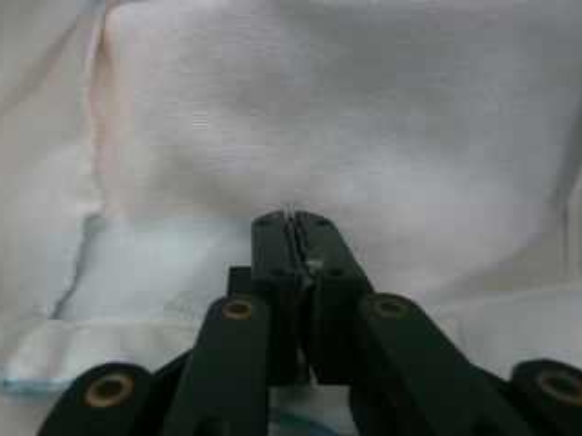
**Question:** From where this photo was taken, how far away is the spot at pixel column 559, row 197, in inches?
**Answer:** about 4.8 in

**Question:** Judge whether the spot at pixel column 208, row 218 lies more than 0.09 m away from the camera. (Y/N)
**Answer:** Y

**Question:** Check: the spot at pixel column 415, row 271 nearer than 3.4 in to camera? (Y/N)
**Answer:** N

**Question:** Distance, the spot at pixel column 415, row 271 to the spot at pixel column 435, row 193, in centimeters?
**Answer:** about 2.4 cm

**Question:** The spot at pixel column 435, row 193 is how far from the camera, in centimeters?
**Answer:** about 11.9 cm

